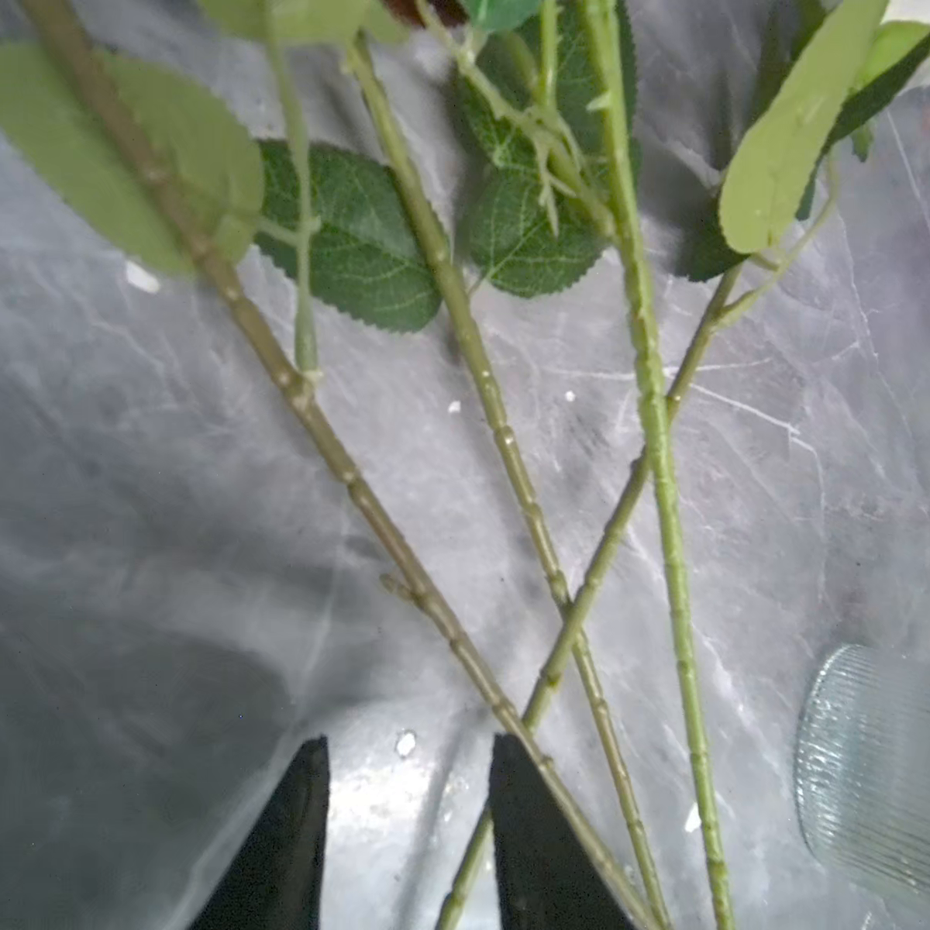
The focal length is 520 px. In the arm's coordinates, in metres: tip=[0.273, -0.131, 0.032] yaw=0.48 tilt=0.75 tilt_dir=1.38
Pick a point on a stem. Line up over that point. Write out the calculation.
Stem: pixel (385, 118)
Spot straight below the gripper: (361, 733)
Error right in the image ≈ -0.002 m
Error up in the image ≈ 0.121 m
Image right, in the arm's axes = (cos(yaw), sin(yaw)) = (cos(0.48), sin(0.48)) = (0.887, 0.462)
Image up, in the arm's axes = (-sin(yaw), cos(yaw)) = (-0.462, 0.887)
Move = error right · image right + error up · image up = -0.002 · (0.887, 0.462) + 0.121 · (-0.462, 0.887) = (-0.058, 0.106) m
New position = tip + move = (0.273, -0.131) + (-0.058, 0.106) = (0.215, -0.025) m
Distance to move = √((-0.058)² + 0.106²) = 0.121 m
Lined up before the move (within 0.02 m)? 0.121 ≥ 0.02, so no
